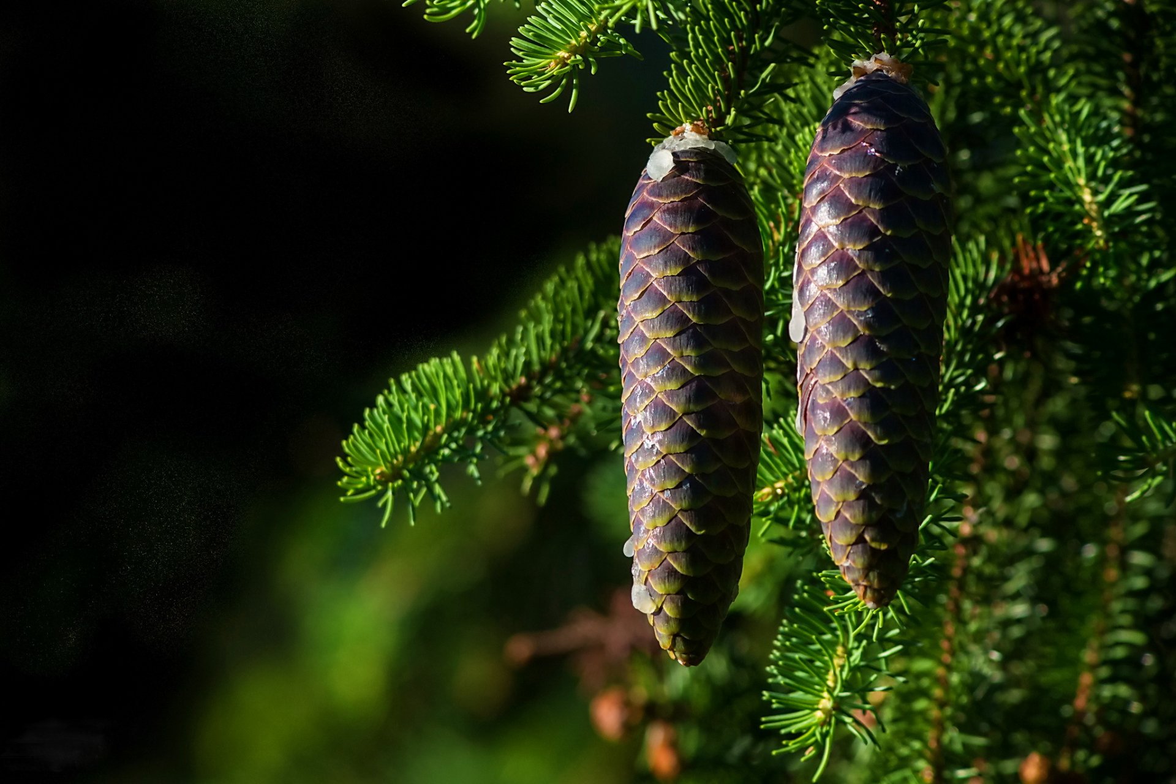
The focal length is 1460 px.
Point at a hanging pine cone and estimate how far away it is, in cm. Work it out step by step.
Pixel: (869, 321)
Endpoints: (869, 603), (883, 53)
Apparent size = √((883 − 869)² + (603 − 53)²) = 550 px
True size ≈ 10.2 cm
Depth = focal length × true size / apparent size = 1460 × 10.2 / 550 = 27.1 cm
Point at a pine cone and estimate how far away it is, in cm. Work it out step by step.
Pixel: (688, 386)
Endpoints: (688, 131), (688, 663)
Apparent size = 663 − 131 = 532 px
True size ≈ 10.4 cm
Depth = focal length × true size / apparent size = 1460 × 10.4 / 532 = 28.5 cm
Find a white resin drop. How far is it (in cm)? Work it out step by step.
Pixel: (796, 304)
Endpoints: (796, 248), (796, 342)
Apparent size = 342 − 248 = 94 px
True size ≈ 1.8 cm
Depth = focal length × true size / apparent size = 1460 × 1.8 / 94 = 28.0 cm
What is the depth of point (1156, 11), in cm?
37.9
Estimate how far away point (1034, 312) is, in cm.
37.8
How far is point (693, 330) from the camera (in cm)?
28.5
